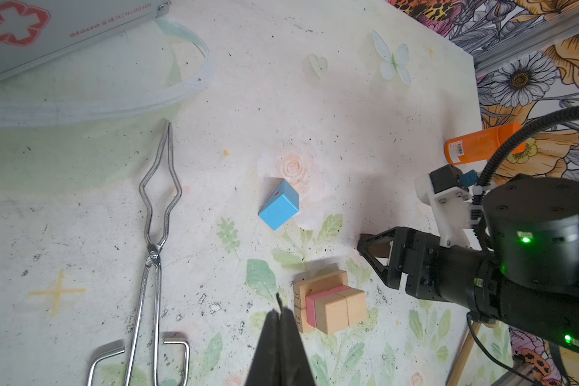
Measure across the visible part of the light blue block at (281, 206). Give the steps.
Physical span ≈ 3.2 cm
Edge pixels: (270, 196), (291, 216)
Span in the image = √((291 - 270)² + (216 - 196)²) = 29 px
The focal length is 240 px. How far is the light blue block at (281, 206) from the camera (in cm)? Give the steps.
Depth = focal length × physical span / span in the image = 240 × 3.2 / 29 = 26.5 cm
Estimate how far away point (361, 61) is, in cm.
39.8
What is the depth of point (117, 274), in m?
0.205
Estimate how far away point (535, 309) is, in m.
0.190
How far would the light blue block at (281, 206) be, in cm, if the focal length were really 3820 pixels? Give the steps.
Depth = focal length × physical span / span in the image = 3820 × 3.2 / 29 = 421.5 cm
